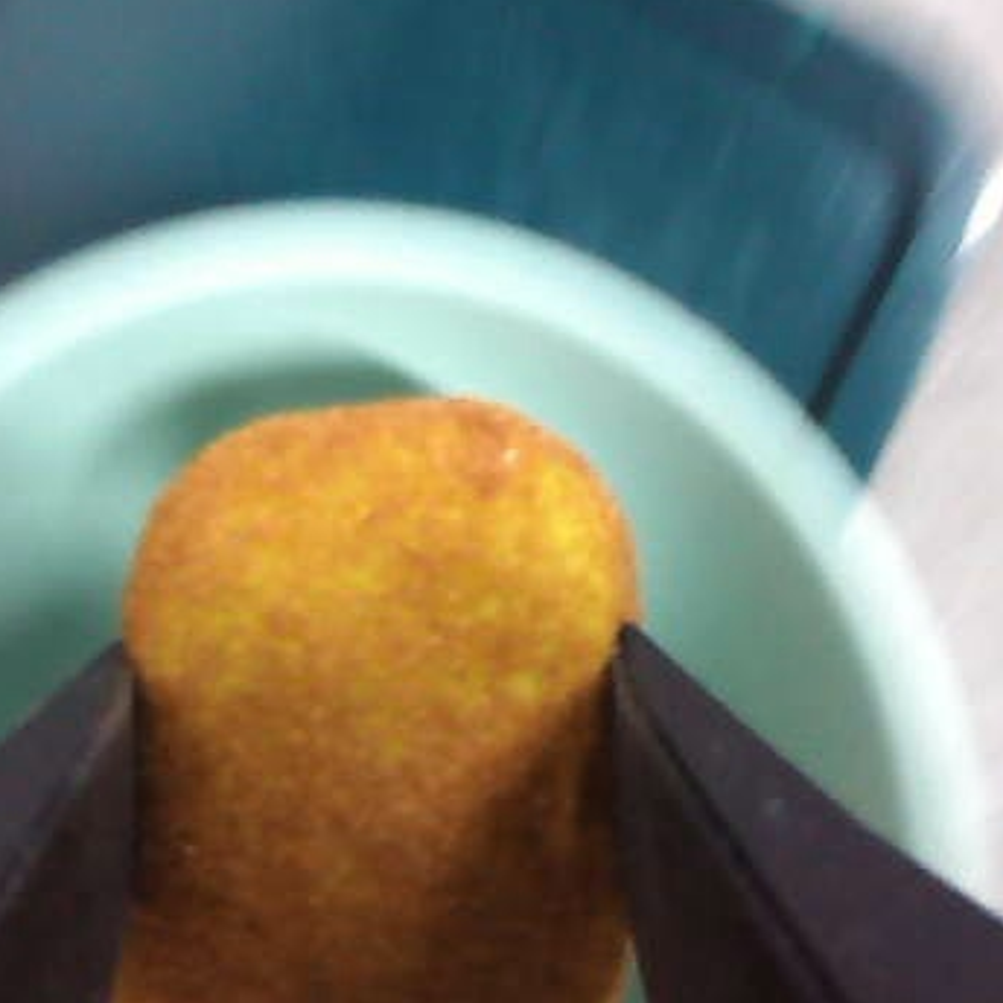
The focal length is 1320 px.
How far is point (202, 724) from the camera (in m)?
0.106
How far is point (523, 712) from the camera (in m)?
0.103
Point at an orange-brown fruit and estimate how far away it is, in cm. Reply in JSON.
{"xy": [386, 590], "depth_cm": 10.5}
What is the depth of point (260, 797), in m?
0.103
